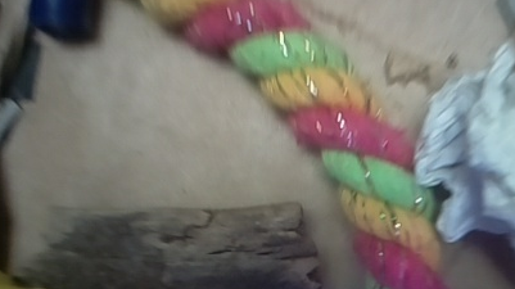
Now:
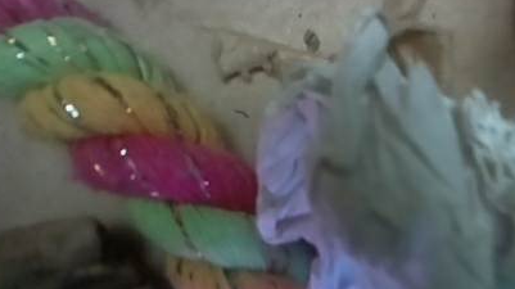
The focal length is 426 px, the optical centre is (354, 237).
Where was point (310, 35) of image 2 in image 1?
[451, 59]
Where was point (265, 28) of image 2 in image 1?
[422, 52]
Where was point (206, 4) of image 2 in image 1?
[386, 32]
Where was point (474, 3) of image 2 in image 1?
out of view
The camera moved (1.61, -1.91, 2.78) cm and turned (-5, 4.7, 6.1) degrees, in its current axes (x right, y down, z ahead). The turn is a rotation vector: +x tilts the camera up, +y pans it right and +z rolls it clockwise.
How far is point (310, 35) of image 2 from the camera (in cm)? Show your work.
Same point in image 1: (451, 59)
Lens distortion: small
Corrected for the turn = (451, 59) rotated by (5, -4.7, -6.1) degrees = (396, 9)
Parallax in x = 396 - 310 = 86 px
Pixels from centre = 396 - 354 = 42 px
Depth = (focal length * move right - pixels from centre * move ahead) / parallax = (426 * 1.61 - 42 * 2.78) / 86 = (685.86 - 116.76) / 86 = 569.1 / 86 = 6.6 cm
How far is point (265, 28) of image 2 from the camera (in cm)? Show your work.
Same point in image 1: (422, 52)
Lens distortion: small
Corrected for the turn = (422, 52) rotated by (5, -4.7, -6.1) degrees = (366, 3)
Parallax in x = 366 - 265 = 101 px
Pixels from centre = 366 - 354 = 12 px
Depth = (focal length * move right - pixels from centre * move ahead) / parallax = (426 * 1.61 - 12 * 2.78) / 101 = (685.86 - 33.36) / 101 = 652.5 / 101 = 6.5 cm
